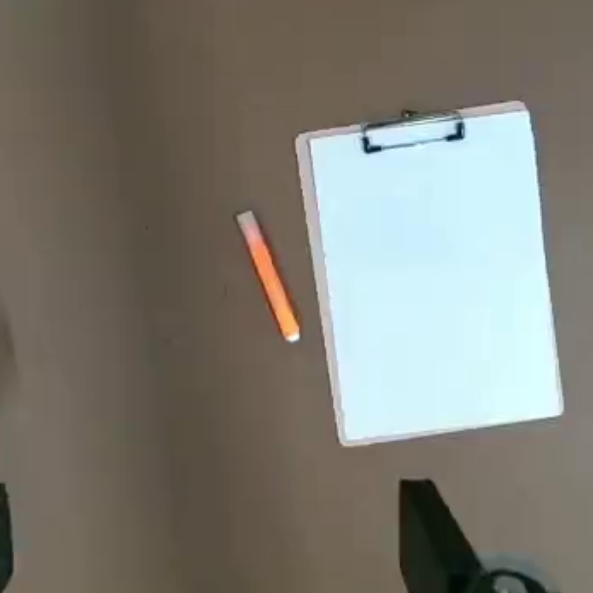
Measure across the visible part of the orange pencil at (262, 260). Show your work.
Actual size ≈ 13.4 cm
Opposite edges: (243, 212), (294, 340)
Size in the image = √((294 − 243)² + (340 − 212)²) = 138 px
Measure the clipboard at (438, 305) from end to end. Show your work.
Actual size ≈ 31.2 cm
Opposite edges: (410, 111), (456, 429)
Size in the image = √((456 − 410)² + (429 − 111)²) = 321 px
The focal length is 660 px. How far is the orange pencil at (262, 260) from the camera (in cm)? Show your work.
Distance = focal length × actual size ÷ size in the image = 660 × 13.4 ÷ 138 = 64.1 cm
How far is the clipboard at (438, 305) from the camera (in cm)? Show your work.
Distance = focal length × actual size ÷ size in the image = 660 × 31.2 ÷ 321 = 64.1 cm
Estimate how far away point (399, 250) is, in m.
0.64
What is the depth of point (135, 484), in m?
0.66
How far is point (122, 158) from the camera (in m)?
0.64
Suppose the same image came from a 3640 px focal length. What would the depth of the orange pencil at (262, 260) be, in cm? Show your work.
Distance = focal length × actual size ÷ size in the image = 3640 × 13.4 ÷ 138 = 353.4 cm
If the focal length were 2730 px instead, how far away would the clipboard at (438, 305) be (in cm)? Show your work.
Distance = focal length × actual size ÷ size in the image = 2730 × 31.2 ÷ 321 = 265.3 cm
